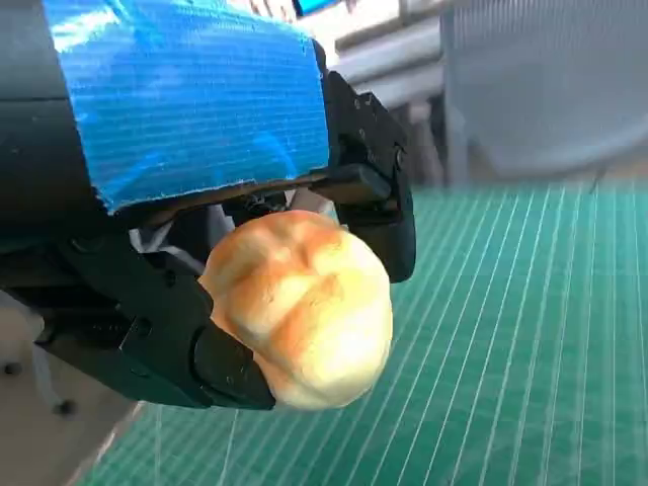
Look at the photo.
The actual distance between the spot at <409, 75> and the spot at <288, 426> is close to 32 in.
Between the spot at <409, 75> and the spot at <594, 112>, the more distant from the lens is the spot at <409, 75>.
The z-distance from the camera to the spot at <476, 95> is 31 in.
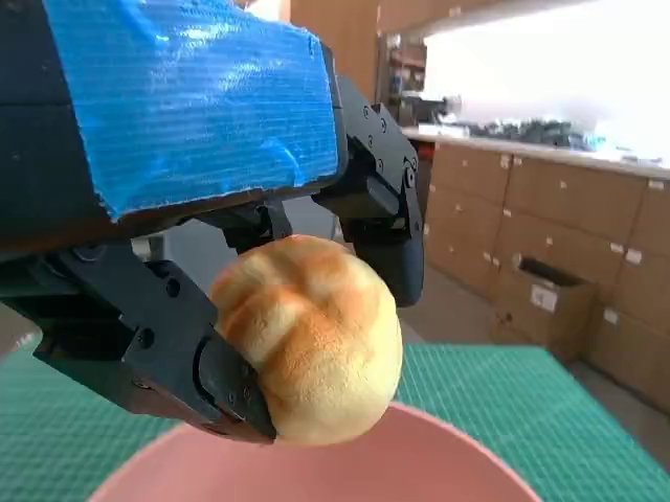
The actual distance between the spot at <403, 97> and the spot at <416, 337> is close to 86 in.
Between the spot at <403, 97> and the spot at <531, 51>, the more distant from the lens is the spot at <403, 97>.
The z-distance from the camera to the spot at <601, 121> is 78 in.
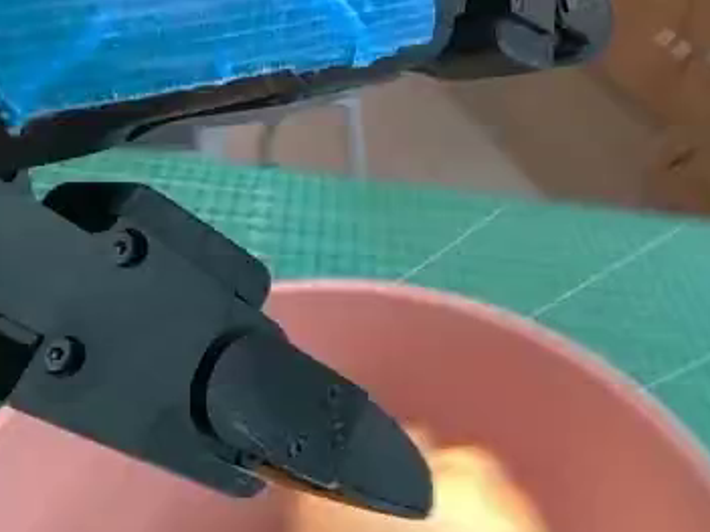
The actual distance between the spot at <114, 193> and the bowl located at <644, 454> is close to 7 in.
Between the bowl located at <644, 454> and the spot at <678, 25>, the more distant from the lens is the spot at <678, 25>.
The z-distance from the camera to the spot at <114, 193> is 4 in.
